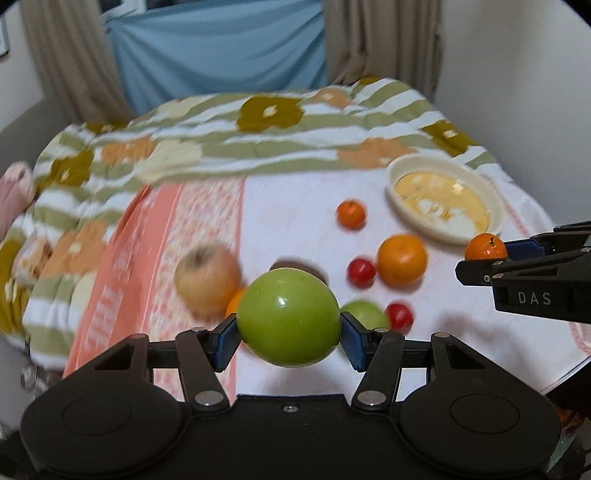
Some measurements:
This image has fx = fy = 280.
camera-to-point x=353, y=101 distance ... 1084 millimetres.
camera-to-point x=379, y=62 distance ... 1020 millimetres.
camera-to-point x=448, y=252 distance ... 318 millimetres.
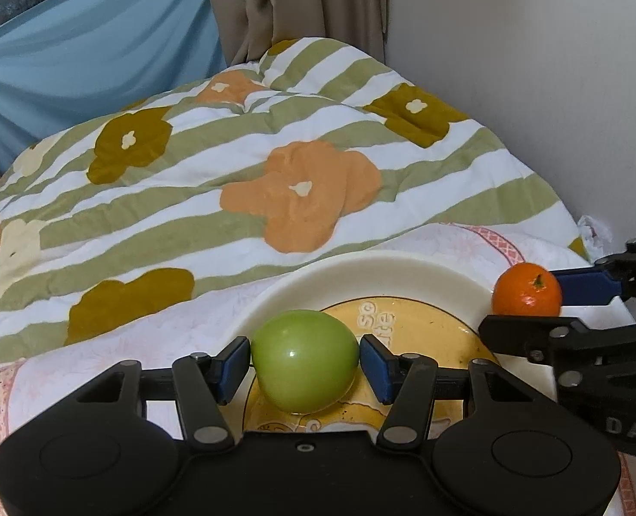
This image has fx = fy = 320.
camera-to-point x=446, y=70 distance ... 853 millimetres.
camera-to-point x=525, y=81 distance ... 602 millimetres.
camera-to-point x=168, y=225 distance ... 498 millimetres.
